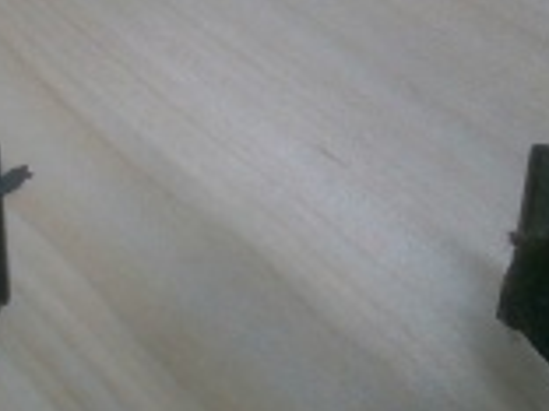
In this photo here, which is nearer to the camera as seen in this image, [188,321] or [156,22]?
[188,321]

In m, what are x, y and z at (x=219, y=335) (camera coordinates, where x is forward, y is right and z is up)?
(0.127, -0.009, -0.021)

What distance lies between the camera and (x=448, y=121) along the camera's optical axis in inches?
5.36

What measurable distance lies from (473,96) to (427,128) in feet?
0.033

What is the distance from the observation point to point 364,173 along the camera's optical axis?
0.440 feet

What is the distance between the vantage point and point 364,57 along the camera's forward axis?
0.142 m

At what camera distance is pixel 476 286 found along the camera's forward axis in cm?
12.6

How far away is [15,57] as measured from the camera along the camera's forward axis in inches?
5.86

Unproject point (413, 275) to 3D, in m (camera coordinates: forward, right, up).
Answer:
(0.128, 0.022, -0.011)

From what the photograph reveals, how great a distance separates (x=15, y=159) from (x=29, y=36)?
2.8 centimetres

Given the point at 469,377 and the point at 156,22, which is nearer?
the point at 469,377

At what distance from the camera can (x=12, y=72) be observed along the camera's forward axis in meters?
0.148

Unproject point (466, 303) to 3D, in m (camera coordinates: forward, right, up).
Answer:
(0.126, 0.029, -0.015)

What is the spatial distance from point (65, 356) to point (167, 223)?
0.028m

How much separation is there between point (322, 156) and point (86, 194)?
43mm

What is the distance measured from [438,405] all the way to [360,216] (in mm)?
32

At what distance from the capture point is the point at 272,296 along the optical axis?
0.421ft

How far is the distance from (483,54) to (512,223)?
0.104ft

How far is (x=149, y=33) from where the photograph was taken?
14.8 cm

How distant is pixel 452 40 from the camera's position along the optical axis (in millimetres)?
141
